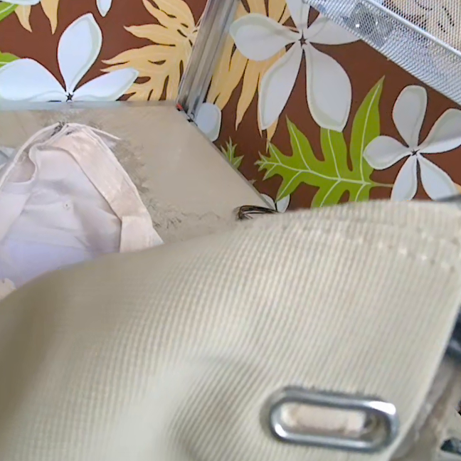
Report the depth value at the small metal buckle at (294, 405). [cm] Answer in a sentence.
From where the picture was taken, the small metal buckle at (294, 405) is about 8.3 centimetres away.
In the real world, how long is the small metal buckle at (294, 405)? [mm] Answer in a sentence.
The real-world length of the small metal buckle at (294, 405) comes to approximately 24 millimetres.
